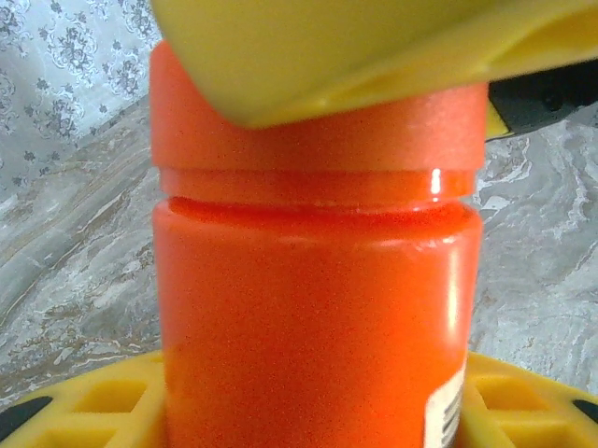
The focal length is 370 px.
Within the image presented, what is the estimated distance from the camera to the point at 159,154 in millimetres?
53

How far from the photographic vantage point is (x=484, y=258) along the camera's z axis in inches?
14.71

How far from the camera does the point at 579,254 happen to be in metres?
0.379

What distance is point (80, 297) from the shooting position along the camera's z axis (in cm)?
33.8

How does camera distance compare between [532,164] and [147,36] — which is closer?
[532,164]

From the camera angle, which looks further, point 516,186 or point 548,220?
point 516,186

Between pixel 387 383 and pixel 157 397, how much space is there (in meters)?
0.040

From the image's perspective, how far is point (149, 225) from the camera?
39.5cm

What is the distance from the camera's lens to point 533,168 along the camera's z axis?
0.465 m

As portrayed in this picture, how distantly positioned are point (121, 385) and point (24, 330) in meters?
0.330

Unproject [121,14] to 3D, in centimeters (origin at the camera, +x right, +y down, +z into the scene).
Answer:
(-24.4, -28.1, 48.4)

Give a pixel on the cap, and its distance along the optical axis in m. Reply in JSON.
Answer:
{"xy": [317, 140], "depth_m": 0.044}

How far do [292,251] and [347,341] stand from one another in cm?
1.4

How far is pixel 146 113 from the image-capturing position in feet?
1.742

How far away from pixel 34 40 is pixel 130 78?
0.136m

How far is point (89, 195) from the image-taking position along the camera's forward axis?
422 millimetres

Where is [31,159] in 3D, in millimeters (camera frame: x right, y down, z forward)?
(-334, -80, 445)

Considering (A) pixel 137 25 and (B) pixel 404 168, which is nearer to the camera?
(B) pixel 404 168
